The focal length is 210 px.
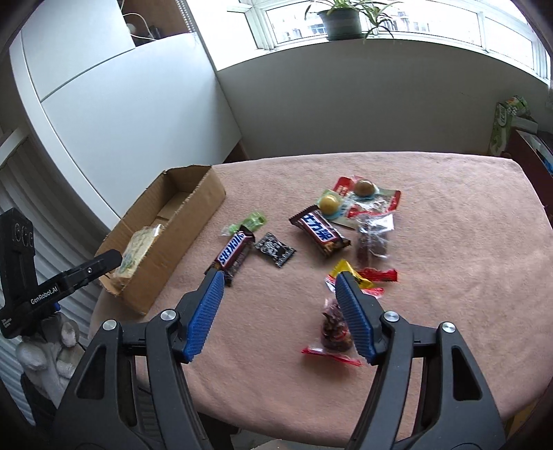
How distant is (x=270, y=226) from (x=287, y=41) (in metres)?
1.442

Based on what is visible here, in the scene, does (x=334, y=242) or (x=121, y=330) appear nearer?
(x=121, y=330)

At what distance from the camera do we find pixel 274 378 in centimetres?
16.0

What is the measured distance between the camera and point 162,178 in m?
0.409

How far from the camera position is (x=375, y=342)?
0.206ft

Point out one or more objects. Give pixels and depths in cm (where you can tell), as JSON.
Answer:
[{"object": "green candy", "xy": [250, 223], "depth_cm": 30.1}, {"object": "small black packet", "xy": [274, 249], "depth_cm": 25.8}, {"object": "clear red-edged wrapper", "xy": [333, 328]}, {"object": "potted plant", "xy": [340, 17]}, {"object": "yellow-and-red candy", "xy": [359, 277]}]

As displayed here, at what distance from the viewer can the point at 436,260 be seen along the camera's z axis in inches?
7.37

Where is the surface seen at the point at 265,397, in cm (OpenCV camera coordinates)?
(-1.1, 16.8, 14.7)

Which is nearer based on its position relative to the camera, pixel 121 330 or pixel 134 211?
pixel 121 330

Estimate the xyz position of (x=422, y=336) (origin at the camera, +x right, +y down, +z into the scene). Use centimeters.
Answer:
(5.9, 4.8, 6.2)

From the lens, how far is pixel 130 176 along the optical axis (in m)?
0.415

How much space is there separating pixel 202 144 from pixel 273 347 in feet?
2.149

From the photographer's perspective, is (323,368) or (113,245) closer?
(323,368)

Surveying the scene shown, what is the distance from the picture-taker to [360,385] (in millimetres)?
133

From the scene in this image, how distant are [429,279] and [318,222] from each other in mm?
148

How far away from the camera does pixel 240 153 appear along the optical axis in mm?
935

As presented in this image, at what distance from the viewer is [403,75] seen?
500mm

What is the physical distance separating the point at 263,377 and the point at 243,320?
0.228ft
